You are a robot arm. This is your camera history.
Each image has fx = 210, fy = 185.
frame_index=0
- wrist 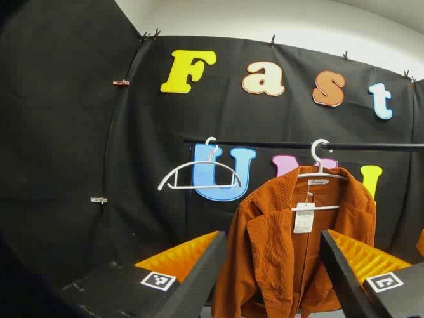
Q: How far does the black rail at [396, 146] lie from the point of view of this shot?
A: 0.285 m.
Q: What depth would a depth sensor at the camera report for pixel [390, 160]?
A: 0.789 m.
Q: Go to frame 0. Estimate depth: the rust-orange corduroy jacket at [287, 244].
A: 0.400 m.
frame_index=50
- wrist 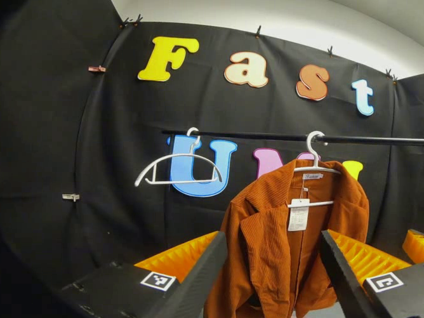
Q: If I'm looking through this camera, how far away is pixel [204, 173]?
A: 0.925 m.
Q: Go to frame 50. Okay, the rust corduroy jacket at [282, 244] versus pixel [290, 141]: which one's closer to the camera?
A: The rust corduroy jacket at [282, 244].
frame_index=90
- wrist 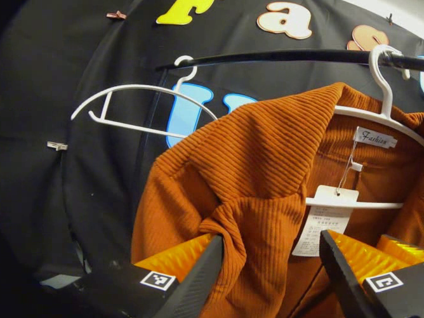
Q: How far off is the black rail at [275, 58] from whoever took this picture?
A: 0.221 m.
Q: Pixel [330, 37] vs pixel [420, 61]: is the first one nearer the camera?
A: No.
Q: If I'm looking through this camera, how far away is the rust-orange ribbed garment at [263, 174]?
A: 0.134 m.
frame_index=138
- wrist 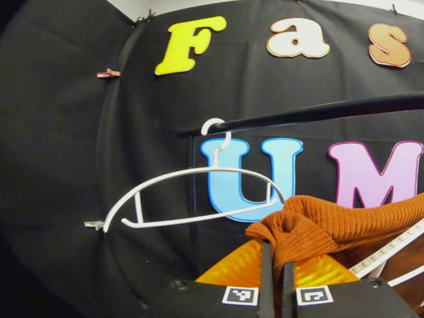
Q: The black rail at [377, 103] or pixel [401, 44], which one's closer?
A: The black rail at [377, 103].
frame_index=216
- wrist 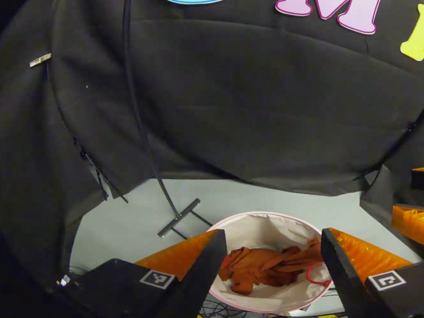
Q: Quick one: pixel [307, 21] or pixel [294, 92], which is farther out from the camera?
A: Pixel [294, 92].
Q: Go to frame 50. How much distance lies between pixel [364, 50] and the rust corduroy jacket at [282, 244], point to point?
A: 1.767 m.
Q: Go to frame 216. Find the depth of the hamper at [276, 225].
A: 0.603 m.
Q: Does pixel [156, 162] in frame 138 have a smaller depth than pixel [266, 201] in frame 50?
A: No.
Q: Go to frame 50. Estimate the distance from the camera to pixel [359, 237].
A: 0.374 m.
